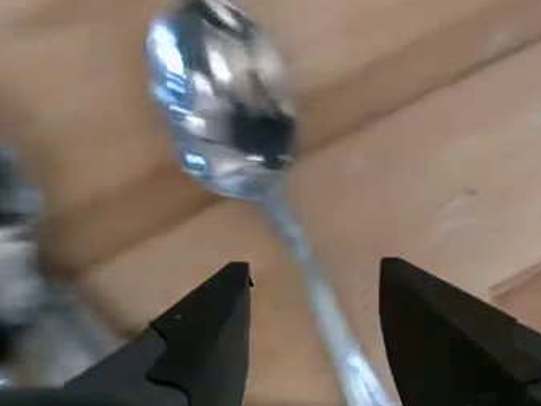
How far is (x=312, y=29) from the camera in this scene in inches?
6.04

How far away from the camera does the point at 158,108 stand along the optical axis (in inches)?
6.02

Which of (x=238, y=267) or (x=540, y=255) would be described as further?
(x=540, y=255)

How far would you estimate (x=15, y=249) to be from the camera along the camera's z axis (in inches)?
5.75

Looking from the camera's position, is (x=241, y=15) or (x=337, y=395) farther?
(x=337, y=395)

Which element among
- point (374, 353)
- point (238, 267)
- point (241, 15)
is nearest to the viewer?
point (238, 267)

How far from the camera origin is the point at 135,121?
15.3 centimetres

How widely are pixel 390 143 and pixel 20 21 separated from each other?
114 millimetres

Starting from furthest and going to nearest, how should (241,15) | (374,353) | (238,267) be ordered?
(374,353) > (241,15) > (238,267)

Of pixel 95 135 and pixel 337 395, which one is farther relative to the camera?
pixel 337 395

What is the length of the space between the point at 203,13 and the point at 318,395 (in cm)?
13.5

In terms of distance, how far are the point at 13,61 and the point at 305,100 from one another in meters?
0.084

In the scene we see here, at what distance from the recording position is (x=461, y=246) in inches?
7.13

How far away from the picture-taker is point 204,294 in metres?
0.085

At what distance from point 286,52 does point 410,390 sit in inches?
4.04

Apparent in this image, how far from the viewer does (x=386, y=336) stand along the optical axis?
0.327ft

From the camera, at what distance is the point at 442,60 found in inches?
6.38

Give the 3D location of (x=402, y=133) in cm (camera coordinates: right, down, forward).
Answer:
(4.2, -2.2, 16.7)

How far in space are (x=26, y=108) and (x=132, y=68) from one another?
0.105 feet

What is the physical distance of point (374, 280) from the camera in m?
0.179

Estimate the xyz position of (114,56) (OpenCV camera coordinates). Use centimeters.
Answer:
(-4.4, -4.2, 14.7)

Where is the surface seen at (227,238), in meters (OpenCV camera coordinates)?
(-0.014, 0.011, 0.167)
